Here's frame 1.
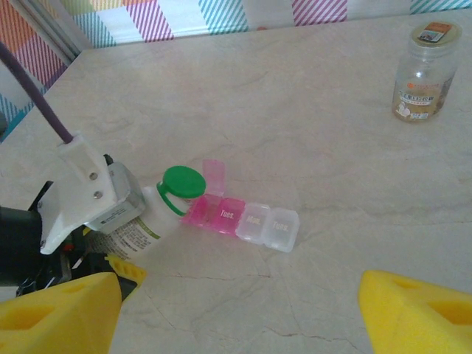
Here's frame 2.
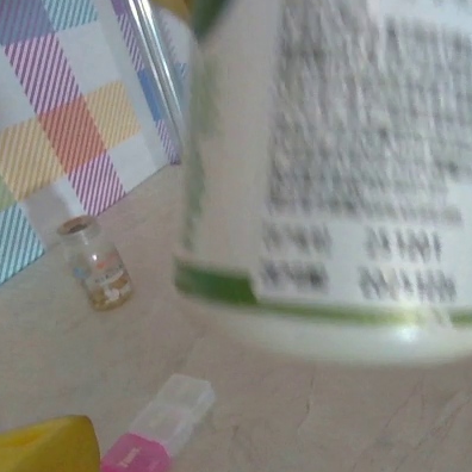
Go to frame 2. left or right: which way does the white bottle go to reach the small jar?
left

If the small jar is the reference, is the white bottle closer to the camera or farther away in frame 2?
closer

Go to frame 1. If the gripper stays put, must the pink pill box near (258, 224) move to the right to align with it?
no

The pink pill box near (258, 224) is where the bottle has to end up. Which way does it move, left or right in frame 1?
left

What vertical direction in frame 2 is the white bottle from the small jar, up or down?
up

